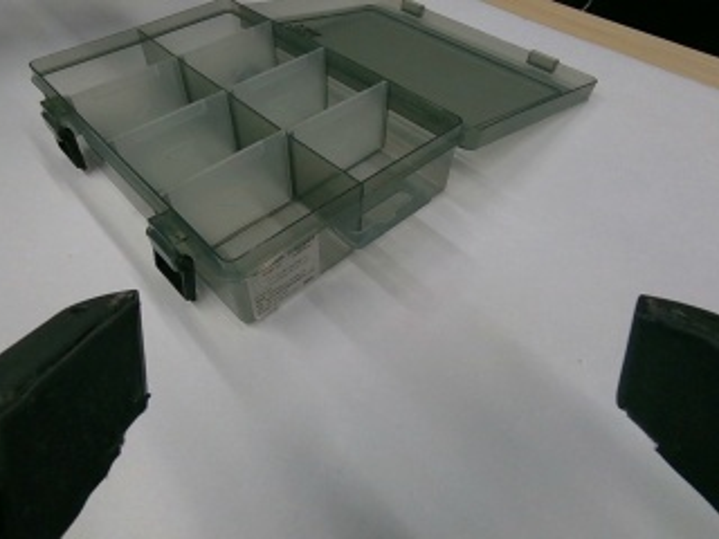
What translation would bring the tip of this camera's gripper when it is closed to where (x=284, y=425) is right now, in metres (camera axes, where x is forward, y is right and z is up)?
(0.060, -0.029, -0.049)

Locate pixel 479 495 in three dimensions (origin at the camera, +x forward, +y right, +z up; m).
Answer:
(0.160, 0.039, -0.073)

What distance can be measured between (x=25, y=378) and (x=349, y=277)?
0.538 feet

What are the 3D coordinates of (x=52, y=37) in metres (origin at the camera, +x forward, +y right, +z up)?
(0.368, -0.241, 0.183)

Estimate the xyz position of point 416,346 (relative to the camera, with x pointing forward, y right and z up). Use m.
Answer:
(0.196, 0.022, -0.031)

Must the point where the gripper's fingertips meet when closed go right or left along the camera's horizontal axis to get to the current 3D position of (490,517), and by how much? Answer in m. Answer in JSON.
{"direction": "right", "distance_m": 0.039}

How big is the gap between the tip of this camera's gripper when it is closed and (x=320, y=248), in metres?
0.09

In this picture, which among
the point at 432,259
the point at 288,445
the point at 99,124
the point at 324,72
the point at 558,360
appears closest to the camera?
the point at 288,445

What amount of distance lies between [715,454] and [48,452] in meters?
0.09

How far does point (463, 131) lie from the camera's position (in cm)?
22.6

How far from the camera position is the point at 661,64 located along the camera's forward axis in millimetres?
363

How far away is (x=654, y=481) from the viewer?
0.17 meters

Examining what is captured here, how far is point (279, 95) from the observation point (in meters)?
0.26

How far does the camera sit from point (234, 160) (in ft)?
0.67

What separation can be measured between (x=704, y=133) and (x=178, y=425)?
1.052 feet

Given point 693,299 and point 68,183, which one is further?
point 68,183

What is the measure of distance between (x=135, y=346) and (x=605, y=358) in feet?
0.58

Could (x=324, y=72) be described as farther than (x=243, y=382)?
Yes

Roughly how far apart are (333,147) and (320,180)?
36 mm

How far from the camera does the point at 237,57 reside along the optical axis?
11.22 inches

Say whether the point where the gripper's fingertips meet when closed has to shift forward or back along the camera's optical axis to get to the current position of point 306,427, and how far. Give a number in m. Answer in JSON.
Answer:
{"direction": "forward", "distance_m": 0.060}

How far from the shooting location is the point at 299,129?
22.1cm

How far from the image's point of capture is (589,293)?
0.21 metres

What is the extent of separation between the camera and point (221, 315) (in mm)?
202

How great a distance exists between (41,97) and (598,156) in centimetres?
34.7

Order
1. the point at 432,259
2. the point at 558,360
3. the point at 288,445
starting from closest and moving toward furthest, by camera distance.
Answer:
1. the point at 288,445
2. the point at 558,360
3. the point at 432,259
